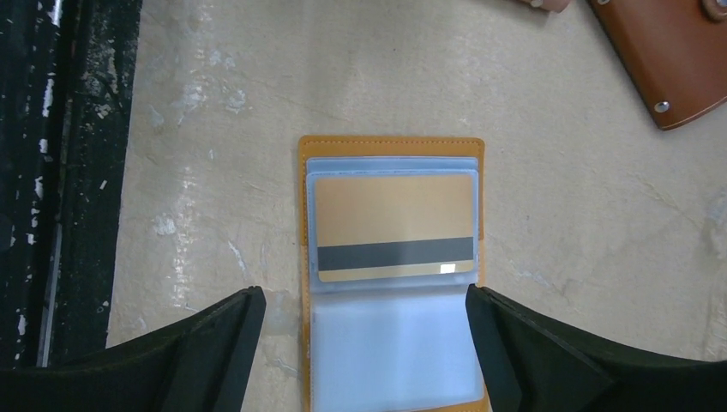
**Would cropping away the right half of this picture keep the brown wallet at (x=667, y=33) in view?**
no

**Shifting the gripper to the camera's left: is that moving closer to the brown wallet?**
no

